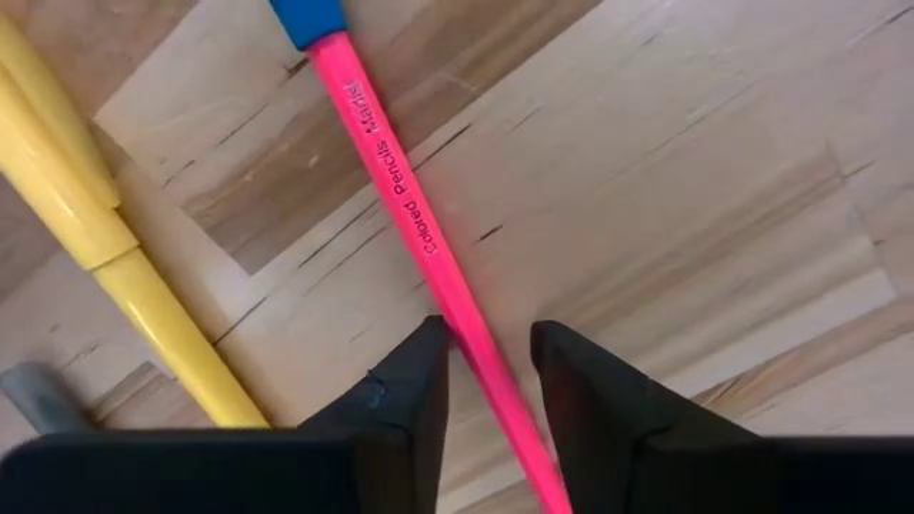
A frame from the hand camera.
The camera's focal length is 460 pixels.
Looking at the image, does the pink pen sit to the right of the end effector?
Options: No | Yes
-> No
Looking at the image, does the yellow highlighter sit to the right of the end effector?
Options: No | Yes
-> No
